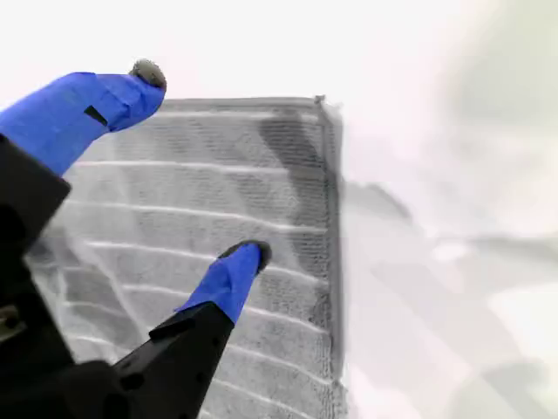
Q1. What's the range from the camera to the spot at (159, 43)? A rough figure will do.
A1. The depth of the spot at (159, 43) is 19 centimetres.

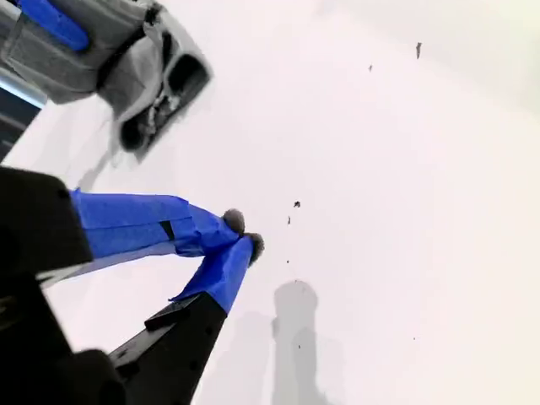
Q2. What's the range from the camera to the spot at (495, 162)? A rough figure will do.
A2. The depth of the spot at (495, 162) is 13 centimetres.

